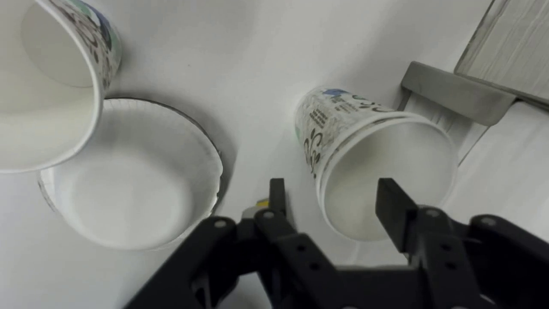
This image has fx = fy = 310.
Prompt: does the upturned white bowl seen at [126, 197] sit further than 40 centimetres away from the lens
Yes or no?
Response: no

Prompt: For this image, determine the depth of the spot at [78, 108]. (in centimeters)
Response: 20.4 centimetres

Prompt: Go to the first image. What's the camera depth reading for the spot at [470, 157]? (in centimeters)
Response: 25.5 centimetres

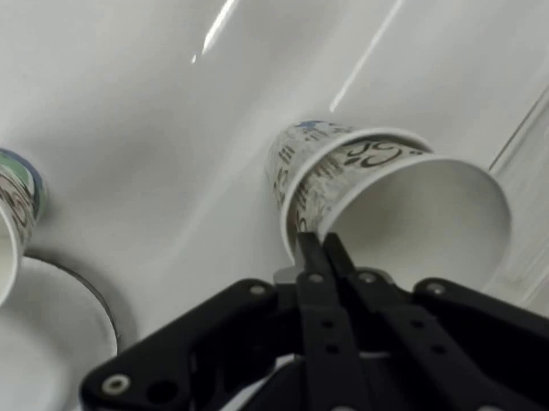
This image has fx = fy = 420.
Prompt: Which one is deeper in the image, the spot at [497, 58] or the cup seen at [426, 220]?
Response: the spot at [497, 58]

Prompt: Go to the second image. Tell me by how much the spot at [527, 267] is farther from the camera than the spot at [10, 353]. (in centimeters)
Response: 15.3 centimetres

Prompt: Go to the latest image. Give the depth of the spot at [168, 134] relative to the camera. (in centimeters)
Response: 29.0 centimetres

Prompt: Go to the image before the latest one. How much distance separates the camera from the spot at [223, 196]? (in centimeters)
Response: 31.7 centimetres

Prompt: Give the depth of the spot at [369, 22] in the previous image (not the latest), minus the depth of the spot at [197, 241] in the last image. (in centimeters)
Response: -5.1 centimetres

